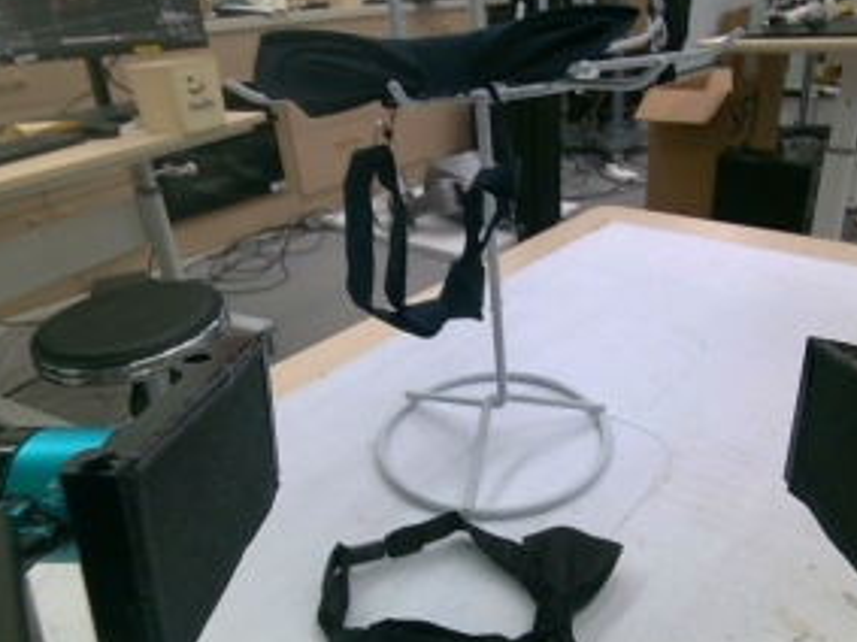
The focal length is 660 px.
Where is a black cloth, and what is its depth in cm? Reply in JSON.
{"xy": [561, 561], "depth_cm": 28.7}
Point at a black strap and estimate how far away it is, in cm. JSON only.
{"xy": [425, 316], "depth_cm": 25.1}
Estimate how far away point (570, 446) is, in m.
0.380
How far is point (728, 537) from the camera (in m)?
0.311
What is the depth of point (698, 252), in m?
0.623
